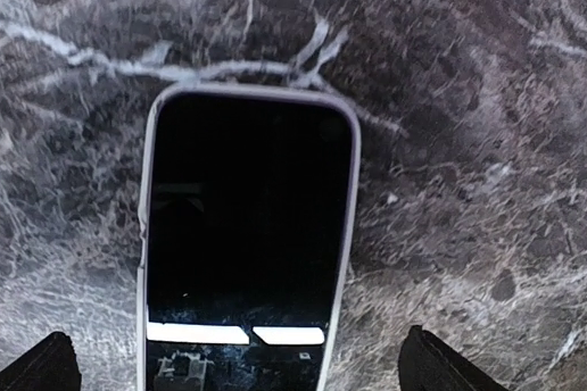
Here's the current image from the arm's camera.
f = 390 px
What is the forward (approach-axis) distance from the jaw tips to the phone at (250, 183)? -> 63 mm.
